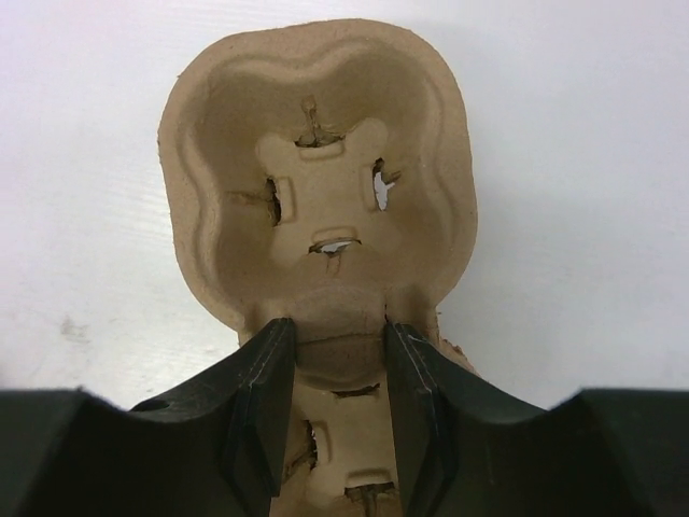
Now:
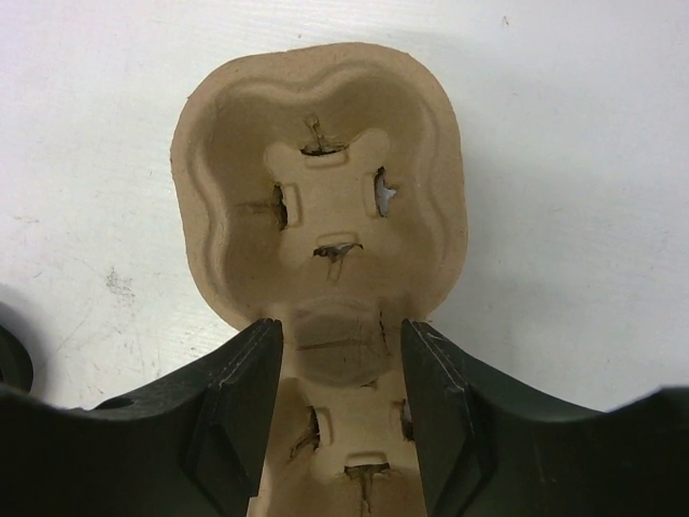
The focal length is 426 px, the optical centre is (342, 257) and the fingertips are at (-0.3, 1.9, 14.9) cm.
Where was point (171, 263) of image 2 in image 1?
[127, 309]
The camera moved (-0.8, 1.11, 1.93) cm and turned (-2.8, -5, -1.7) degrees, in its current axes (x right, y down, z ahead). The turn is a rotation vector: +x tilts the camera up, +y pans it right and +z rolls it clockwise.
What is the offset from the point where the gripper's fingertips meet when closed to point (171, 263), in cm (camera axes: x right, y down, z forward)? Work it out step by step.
Same point in image 1: (127, 309)
Lens distortion: small
With the camera's turn undone = (127, 309) rotated by (2.8, 5, 1.7) degrees = (172, 281)
Shift in y = 281 - 263 = 18 px
Pixels from centre = 281 - 257 = 24 px
Depth = (focal length * move down - pixels from centre * move ahead) / shift = (426 * 1.11 - 24 * 1.93) / 18 = (472.86 - 46.32) / 18 = 426.54 / 18 = 23.7 cm
Right of the camera = (x - centre x) * depth / focal length = (171 - 342) * 23.7 / 426 = -9.5 cm
Down from the camera = (y - centre y) * depth / focal length = (263 - 257) * 23.7 / 426 = 0.3 cm
Offset = (right, down, depth) - fingertips = (-9.5, 0.3, 23.7) - (-0.3, 1.9, 14.9) = (-9.2, -1.6, 8.8) cm
Would closing now pinch that exact spot? no
